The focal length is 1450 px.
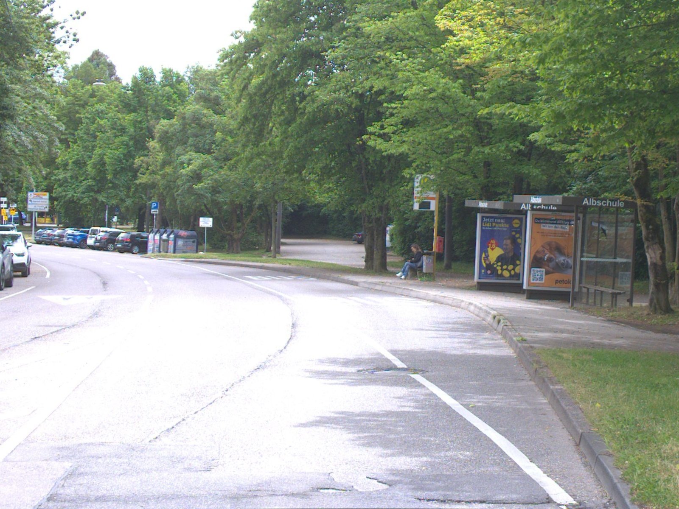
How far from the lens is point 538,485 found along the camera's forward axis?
29.7 feet

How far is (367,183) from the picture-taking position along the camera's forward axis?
5694 cm

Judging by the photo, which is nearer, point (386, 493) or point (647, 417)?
point (386, 493)

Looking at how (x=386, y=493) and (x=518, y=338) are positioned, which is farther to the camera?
(x=518, y=338)

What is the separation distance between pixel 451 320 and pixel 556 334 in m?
4.91

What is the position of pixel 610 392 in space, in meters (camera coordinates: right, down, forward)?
(2.49, 1.25, 13.31)

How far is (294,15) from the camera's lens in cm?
5718

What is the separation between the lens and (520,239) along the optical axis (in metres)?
39.8

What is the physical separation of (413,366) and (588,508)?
8968mm

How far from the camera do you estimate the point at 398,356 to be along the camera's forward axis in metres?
18.8

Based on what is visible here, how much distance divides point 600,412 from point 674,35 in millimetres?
8520

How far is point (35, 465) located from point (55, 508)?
1.40 meters

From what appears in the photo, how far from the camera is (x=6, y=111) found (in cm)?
3950

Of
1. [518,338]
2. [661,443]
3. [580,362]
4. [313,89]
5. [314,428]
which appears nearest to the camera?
[661,443]

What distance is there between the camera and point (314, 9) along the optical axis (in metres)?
56.7

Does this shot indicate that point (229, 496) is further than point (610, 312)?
No

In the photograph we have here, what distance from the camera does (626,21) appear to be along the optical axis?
1837 centimetres

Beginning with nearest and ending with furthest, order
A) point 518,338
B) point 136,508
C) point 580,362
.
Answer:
point 136,508
point 580,362
point 518,338

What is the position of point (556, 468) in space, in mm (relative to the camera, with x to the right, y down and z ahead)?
(1438, 1405, 9616)

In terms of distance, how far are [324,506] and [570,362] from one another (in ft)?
28.7

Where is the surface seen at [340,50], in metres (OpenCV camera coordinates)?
(0.06, -7.33, 52.58)

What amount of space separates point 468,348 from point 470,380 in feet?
14.2

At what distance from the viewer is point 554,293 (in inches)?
1370
